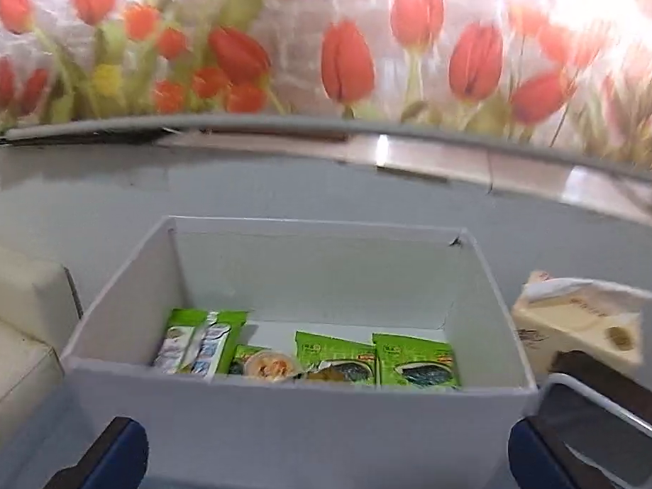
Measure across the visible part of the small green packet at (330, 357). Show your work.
Real span ≈ 7.2 cm
Edges: (296, 355), (376, 362)
Span in the image = √((376 − 296)² + (362 − 355)²) = 80 px
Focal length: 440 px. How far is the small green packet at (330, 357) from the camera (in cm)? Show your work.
Distance = focal length × real span ÷ span in the image = 440 × 7.2 ÷ 80 = 39.6 cm
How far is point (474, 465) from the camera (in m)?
0.266
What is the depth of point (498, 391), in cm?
22.7
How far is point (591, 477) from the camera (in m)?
0.076
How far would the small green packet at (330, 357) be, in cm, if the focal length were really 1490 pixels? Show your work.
Distance = focal length × real span ÷ span in the image = 1490 × 7.2 ÷ 80 = 134.1 cm
